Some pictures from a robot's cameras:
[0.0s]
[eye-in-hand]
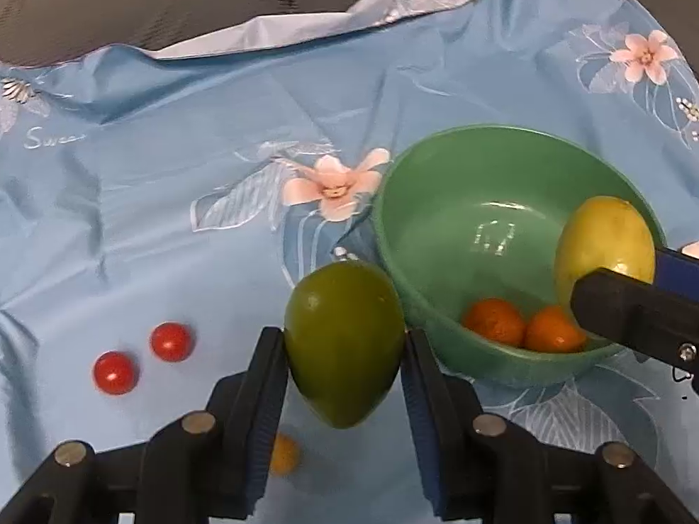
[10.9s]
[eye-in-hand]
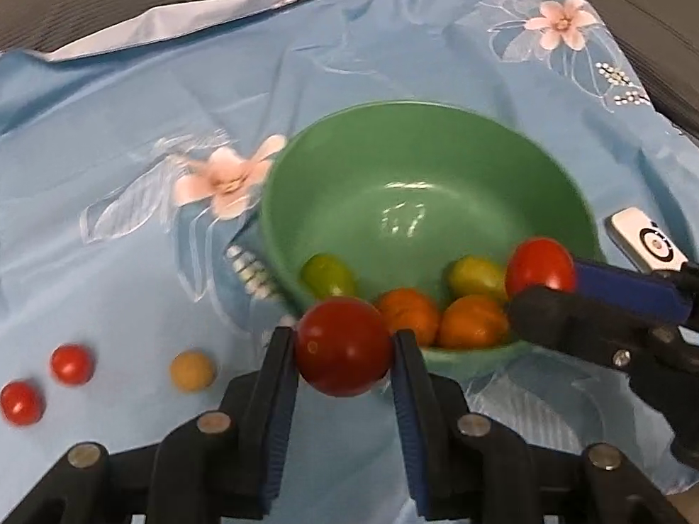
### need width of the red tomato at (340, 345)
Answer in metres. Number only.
0.026

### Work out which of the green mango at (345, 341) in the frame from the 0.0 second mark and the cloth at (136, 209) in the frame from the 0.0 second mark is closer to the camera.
green mango

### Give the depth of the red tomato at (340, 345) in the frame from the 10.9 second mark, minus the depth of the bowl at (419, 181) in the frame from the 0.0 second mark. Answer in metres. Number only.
-0.221

